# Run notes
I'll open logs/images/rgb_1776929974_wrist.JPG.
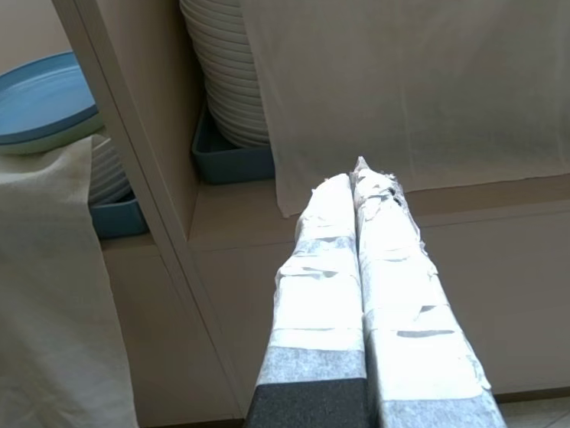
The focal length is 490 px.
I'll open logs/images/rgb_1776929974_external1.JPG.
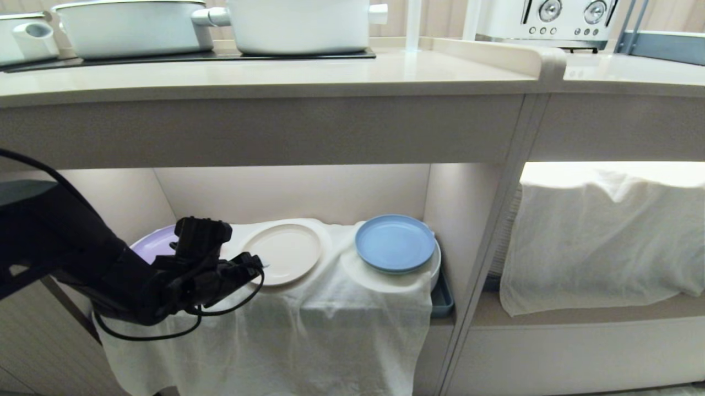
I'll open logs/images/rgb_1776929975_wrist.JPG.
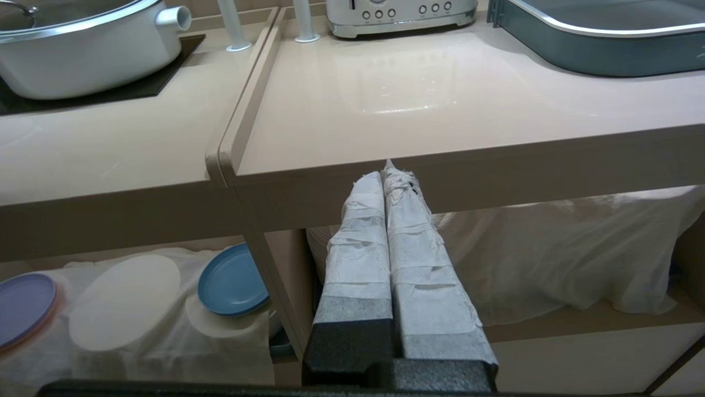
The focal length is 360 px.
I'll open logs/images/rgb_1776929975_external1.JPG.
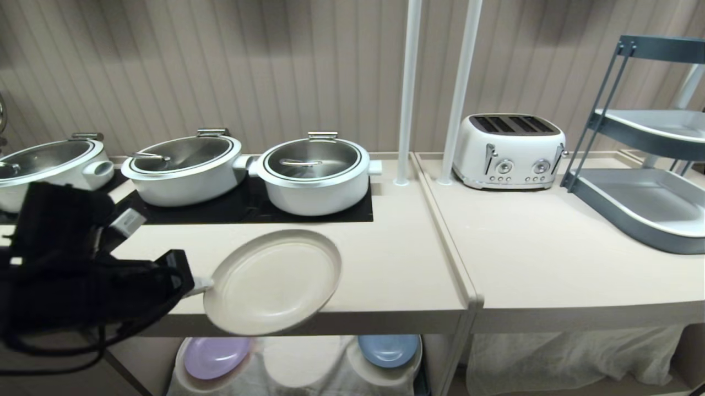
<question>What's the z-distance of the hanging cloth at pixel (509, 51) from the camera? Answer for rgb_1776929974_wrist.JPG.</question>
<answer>0.440 m</answer>
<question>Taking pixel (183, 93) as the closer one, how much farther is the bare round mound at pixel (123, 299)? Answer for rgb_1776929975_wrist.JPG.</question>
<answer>0.196 m</answer>
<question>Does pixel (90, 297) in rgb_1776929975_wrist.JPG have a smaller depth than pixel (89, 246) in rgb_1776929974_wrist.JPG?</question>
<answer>no</answer>
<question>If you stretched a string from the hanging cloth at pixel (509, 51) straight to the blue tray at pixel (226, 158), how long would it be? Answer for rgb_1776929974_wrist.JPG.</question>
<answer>0.293 m</answer>
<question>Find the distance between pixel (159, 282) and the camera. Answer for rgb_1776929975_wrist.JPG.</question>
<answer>0.821 m</answer>
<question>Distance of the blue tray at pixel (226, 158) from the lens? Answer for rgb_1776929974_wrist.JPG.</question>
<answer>0.520 m</answer>
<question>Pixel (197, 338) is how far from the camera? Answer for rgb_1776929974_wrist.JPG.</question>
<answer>0.571 m</answer>
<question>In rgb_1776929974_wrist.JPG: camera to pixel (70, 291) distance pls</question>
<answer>0.507 m</answer>
